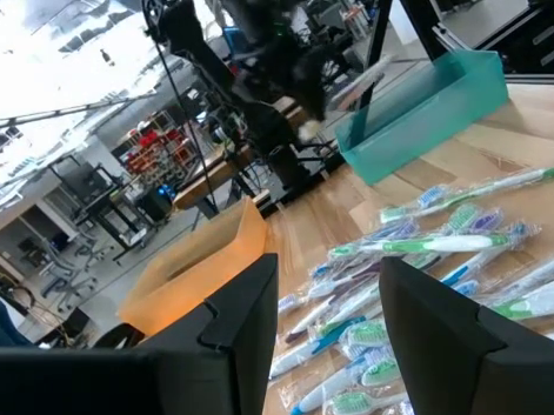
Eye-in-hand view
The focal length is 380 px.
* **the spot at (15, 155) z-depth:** 389.2 centimeters
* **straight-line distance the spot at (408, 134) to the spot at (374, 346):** 33.2 centimeters
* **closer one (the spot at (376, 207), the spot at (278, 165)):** the spot at (376, 207)
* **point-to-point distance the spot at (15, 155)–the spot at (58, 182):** 43.7 centimeters
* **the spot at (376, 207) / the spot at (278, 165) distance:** 30.5 centimeters
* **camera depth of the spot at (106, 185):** 412.2 centimeters
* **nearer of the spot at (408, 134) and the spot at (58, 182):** the spot at (408, 134)
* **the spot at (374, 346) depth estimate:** 30.7 centimeters
